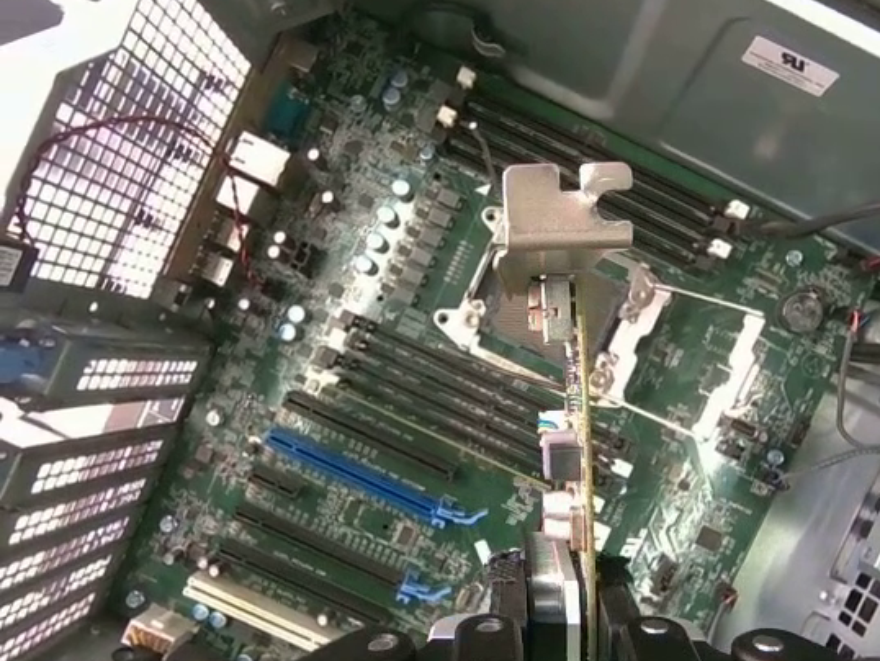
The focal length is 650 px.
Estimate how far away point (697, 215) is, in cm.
31.8
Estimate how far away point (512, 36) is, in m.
0.283
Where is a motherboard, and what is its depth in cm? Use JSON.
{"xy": [354, 467], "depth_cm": 31.7}
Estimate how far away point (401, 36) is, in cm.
31.3
